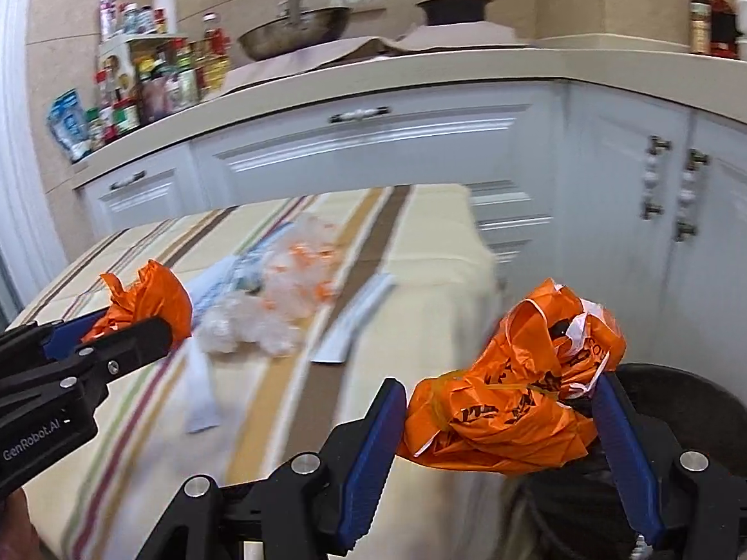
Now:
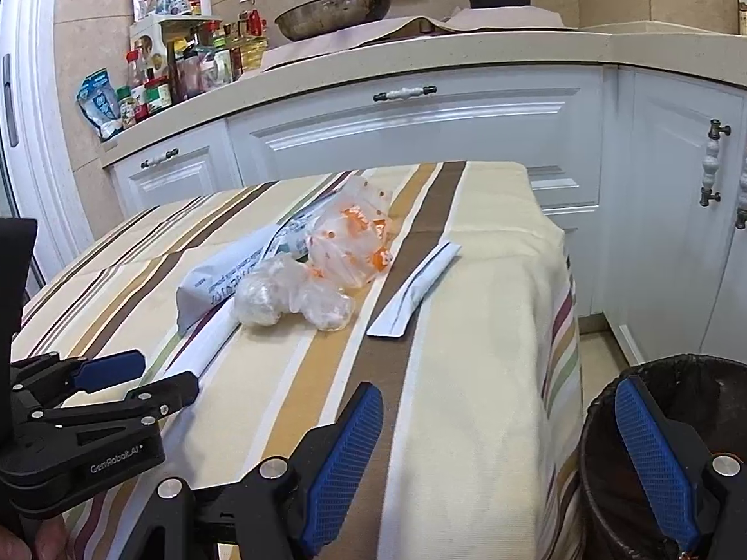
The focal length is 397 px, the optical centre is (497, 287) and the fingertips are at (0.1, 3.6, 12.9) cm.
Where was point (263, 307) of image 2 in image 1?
[223, 338]
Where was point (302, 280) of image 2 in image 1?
[257, 313]
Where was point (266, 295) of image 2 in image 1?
[226, 328]
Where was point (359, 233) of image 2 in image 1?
[306, 267]
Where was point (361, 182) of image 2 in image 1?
[308, 217]
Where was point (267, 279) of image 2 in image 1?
[226, 313]
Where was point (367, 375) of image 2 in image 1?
[314, 395]
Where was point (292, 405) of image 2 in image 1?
[250, 424]
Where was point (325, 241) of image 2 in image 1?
[276, 276]
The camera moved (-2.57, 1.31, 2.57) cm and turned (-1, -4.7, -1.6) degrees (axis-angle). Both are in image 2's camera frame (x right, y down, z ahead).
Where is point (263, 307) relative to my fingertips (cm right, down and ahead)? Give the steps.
Match in image 1: (223, 338)
Lens distortion: too large to triangulate
Estimated depth ≈ 19.3 cm
Right of the camera ≈ -13.1 cm
Down from the camera ≈ 1.1 cm
Offset = (right, down, depth) − fingertips = (-13.1, 1.1, 19.3) − (0.1, 3.6, 12.9) = (-13.2, -2.5, 6.4) cm
Between the fingers? no
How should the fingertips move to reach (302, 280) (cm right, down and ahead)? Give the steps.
Match in image 1: (257, 313)
Lens distortion: too large to triangulate
Estimated depth ≈ 20.7 cm
Right of the camera ≈ -11.1 cm
Down from the camera ≈ -0.4 cm
Offset = (right, down, depth) − fingertips = (-11.1, -0.4, 20.7) − (0.1, 3.6, 12.9) = (-11.2, -4.0, 7.8) cm
Between the fingers? no
